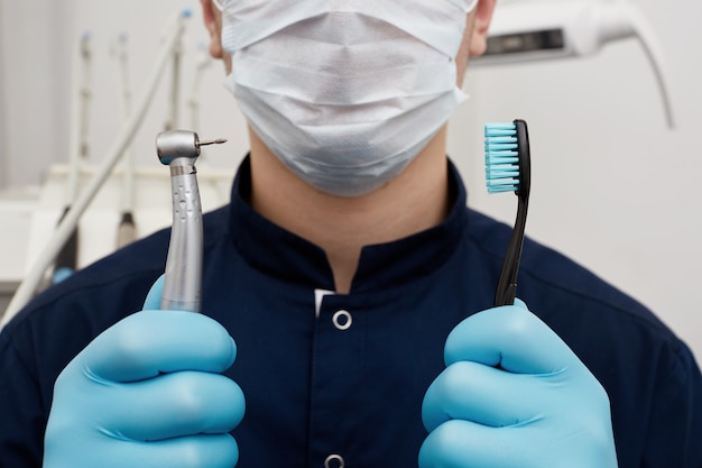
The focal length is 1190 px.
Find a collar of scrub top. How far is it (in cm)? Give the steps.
Pixel: (372, 260)
Edges: (231, 240), (455, 249)
Apparent size = √((455 − 231)² + (249 − 240)²) = 224 px
True size ≈ 13.5 cm
Depth = focal length × true size / apparent size = 1190 × 13.5 / 224 = 71.7 cm
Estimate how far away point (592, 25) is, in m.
0.952
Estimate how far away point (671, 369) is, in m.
0.715
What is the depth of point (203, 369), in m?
0.566
